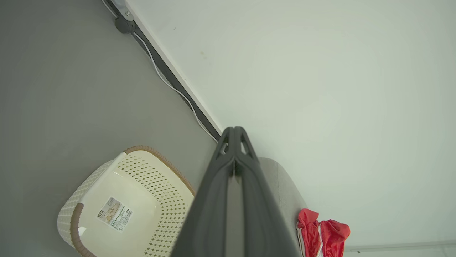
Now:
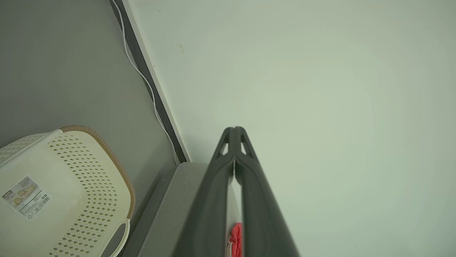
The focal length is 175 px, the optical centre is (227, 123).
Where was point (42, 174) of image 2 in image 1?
[121, 192]
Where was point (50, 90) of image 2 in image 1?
[110, 123]
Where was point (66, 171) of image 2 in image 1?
[139, 187]
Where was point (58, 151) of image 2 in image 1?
[129, 172]
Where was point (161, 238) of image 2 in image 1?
[230, 233]
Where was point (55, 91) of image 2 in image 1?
[114, 122]
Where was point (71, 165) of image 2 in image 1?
[141, 181]
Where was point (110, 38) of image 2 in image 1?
[144, 67]
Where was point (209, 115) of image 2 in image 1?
[245, 111]
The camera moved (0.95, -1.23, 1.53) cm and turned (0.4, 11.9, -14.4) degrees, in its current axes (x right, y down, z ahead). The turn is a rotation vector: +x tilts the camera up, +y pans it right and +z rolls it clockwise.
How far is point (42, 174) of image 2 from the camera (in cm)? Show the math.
In image 1: (121, 192)
Lens distortion: too large to triangulate
Estimated depth ~ 35.8 cm
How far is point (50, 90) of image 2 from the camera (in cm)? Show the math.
In image 1: (110, 123)
Lens distortion: too large to triangulate
Estimated depth ~ 38.4 cm
